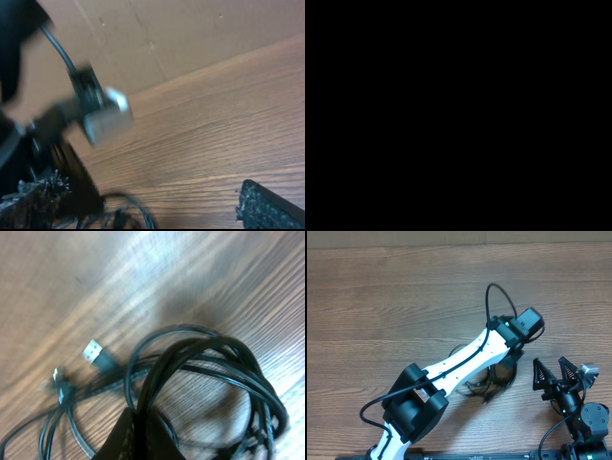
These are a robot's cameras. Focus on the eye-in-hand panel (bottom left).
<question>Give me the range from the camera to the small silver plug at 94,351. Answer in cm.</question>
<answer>The small silver plug at 94,351 sits about 17.7 cm away.</answer>
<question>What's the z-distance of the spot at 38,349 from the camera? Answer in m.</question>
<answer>Looks like 0.182 m.</answer>
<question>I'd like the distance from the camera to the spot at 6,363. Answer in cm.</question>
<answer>Roughly 18.8 cm.</answer>
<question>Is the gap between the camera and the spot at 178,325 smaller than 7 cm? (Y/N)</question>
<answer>N</answer>
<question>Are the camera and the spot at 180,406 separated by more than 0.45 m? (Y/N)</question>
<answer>N</answer>
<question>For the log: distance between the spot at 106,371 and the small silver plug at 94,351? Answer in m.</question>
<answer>I get 0.020 m.</answer>
